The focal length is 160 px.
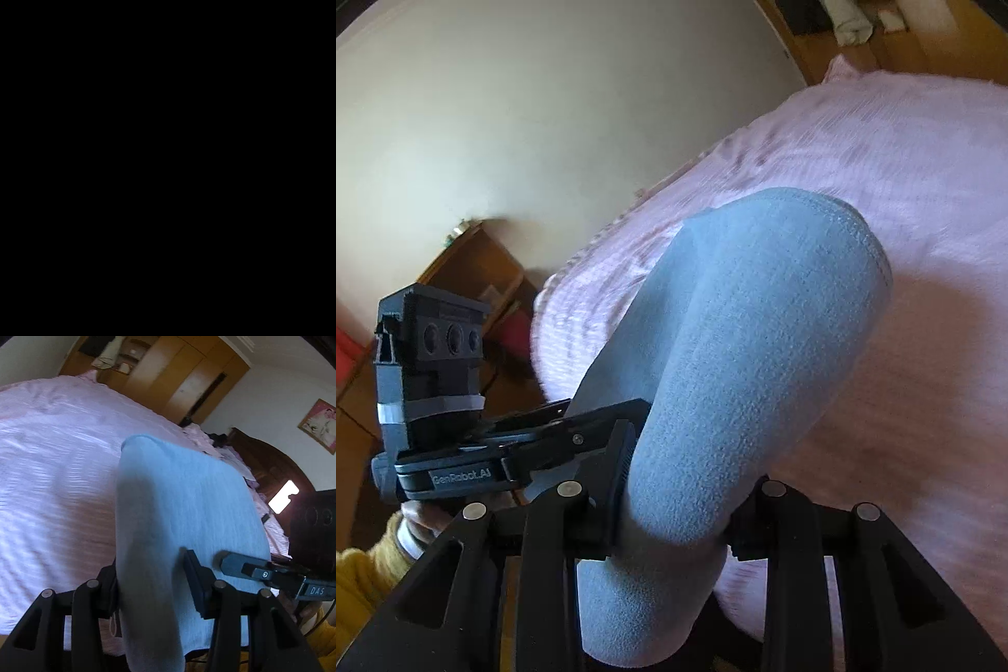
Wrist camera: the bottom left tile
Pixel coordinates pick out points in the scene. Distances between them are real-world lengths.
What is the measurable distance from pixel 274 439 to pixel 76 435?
2034mm

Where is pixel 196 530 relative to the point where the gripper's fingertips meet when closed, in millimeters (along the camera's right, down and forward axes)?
(34, -19, 4)

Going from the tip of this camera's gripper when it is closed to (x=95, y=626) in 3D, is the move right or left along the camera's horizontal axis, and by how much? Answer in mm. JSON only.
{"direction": "left", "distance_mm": 18}

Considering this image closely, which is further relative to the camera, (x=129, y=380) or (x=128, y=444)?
(x=129, y=380)

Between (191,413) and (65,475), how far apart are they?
8.889 feet

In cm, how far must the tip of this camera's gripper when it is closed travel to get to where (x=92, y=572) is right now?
8.0

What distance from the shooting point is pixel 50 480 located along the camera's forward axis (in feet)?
0.59

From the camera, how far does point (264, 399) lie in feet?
5.31

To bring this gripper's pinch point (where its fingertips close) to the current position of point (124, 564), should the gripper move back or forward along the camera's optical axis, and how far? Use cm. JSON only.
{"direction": "back", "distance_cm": 4.1}

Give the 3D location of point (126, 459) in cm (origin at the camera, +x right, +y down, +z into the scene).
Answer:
(-3.6, -4.0, 13.5)

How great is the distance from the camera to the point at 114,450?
35.0cm

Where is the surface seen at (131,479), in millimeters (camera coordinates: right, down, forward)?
(-29, -19, 122)

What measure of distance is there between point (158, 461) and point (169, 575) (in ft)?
0.33

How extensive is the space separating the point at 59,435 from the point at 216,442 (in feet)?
5.90

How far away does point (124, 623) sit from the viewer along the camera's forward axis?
71 millimetres

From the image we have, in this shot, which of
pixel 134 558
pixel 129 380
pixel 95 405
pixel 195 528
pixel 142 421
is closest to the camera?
pixel 134 558

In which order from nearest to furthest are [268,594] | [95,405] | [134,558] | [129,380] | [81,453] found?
[268,594] → [134,558] → [81,453] → [95,405] → [129,380]

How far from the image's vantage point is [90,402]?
1.649 ft

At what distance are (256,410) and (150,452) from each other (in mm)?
2432

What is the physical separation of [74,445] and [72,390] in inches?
21.65

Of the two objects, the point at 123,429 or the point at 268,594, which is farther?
the point at 123,429

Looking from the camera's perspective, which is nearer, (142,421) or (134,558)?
(134,558)

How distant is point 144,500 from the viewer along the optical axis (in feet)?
0.38

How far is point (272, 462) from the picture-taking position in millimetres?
1335

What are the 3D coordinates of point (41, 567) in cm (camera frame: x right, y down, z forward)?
(-12.6, 6.3, 11.2)

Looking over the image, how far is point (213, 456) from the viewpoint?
1303 mm

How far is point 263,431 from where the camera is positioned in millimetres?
1633
